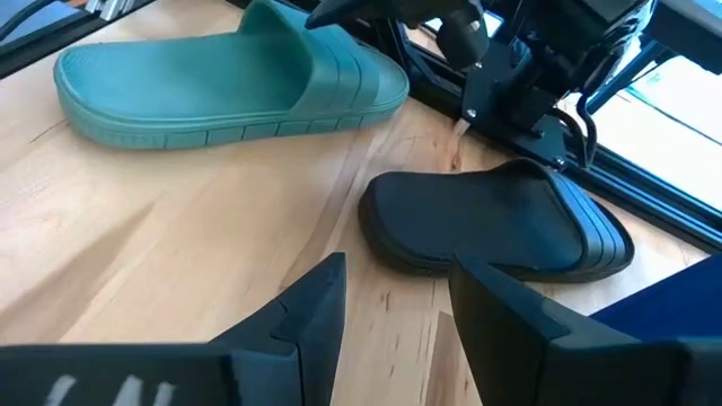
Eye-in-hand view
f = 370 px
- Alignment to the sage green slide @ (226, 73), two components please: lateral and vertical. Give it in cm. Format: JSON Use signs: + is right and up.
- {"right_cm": -12.3, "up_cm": 5.2}
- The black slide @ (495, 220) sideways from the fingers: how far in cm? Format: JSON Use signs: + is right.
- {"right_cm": 9.9}
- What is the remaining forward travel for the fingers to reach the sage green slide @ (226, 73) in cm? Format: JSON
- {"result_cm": 21.8}
